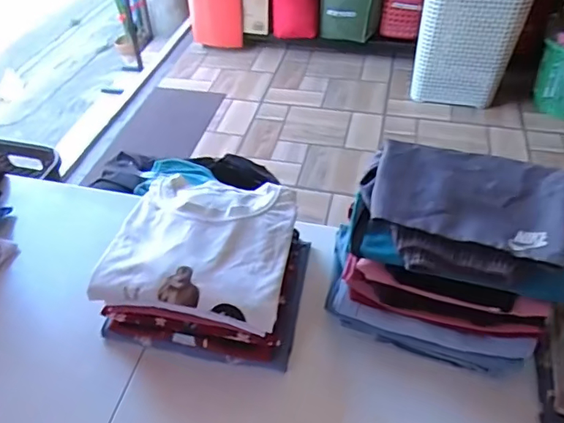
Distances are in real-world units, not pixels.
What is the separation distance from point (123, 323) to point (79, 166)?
1609 mm

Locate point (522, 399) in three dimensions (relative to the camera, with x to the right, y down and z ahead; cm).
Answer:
(28.3, 22.3, 60.3)

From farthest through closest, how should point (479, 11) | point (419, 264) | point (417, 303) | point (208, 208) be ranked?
point (479, 11), point (208, 208), point (417, 303), point (419, 264)

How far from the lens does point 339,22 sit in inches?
103.32

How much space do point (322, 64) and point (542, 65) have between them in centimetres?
103.3

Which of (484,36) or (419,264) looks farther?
(484,36)

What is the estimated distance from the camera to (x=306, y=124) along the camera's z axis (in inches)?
92.26

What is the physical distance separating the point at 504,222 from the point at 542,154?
187.6 centimetres

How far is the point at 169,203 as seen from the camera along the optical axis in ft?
2.208

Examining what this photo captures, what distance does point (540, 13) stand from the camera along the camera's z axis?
222.9cm

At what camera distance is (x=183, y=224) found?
2.060ft

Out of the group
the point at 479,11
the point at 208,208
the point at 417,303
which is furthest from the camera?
the point at 479,11

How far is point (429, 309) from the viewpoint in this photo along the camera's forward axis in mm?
580

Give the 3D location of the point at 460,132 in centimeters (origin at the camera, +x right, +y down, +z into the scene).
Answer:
(80.2, -35.6, 230.1)

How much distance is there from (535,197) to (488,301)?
0.124m

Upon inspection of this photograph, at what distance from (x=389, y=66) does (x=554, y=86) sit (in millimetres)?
782

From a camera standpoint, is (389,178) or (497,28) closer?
(389,178)

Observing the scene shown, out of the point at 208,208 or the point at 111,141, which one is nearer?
the point at 208,208

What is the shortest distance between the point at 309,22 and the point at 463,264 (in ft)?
7.815

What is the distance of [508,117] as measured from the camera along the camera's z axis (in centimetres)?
241.1

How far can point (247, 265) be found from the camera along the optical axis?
59.7cm

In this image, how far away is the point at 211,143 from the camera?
222.5 centimetres

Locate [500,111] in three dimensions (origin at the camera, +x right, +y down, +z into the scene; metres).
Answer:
(1.041, -0.478, 2.453)
